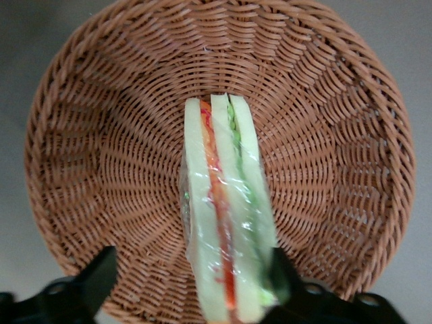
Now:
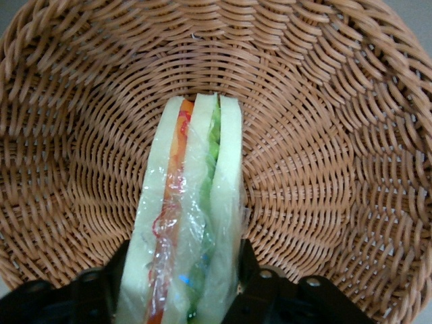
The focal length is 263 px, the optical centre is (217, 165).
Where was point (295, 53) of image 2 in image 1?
[287, 63]
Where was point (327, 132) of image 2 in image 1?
[313, 126]
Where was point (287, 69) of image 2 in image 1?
[281, 75]
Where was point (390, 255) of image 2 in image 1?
[364, 223]
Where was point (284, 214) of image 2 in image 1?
[279, 193]
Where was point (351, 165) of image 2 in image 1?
[333, 153]
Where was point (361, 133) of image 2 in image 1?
[340, 126]
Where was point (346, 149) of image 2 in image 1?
[329, 139]
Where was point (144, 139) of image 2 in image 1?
[164, 132]
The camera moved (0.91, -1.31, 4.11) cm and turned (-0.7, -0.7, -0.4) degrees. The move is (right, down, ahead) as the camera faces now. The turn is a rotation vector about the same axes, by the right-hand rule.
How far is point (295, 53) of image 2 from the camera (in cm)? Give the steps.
Same point in image 1: (287, 63)
Lens distortion: small
Corrected for the turn = (287, 63) rotated by (0.7, 0.7, 0.4) degrees = (292, 59)
Parallax in y = 59 − 53 = 6 px, too small to triangulate
Depth ≈ 16.2 cm
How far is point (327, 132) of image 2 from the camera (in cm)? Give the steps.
Same point in image 1: (313, 126)
Lens distortion: small
Corrected for the turn = (313, 126) rotated by (0.7, 0.7, 0.4) degrees = (317, 123)
Parallax in x = 317 − 327 = -10 px
Pixels from centre = 317 − 217 = 100 px
Depth = (focal length × move right − pixels from centre × move ahead) ÷ parallax = (263 × 0.91 − 100 × 4.11) ÷ (-10) = (239.33 − 411) ÷ (-10) = -171.67 ÷ (-10) = 17.2 cm
